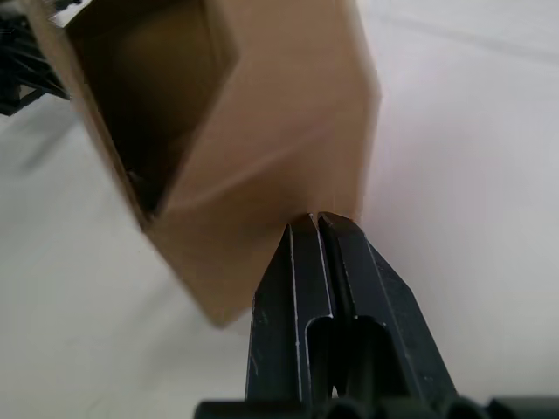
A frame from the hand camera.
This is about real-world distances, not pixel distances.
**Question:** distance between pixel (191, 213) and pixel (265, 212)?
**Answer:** 0.7 in.

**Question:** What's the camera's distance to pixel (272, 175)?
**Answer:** 3.1 in.

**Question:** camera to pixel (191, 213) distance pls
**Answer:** 2.9 in.

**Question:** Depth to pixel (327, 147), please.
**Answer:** 3.3 in.

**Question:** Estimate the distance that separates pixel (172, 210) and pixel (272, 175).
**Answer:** 0.9 in.

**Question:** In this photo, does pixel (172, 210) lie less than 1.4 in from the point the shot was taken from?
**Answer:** No.

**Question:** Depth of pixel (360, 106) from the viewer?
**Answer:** 3.4 in.

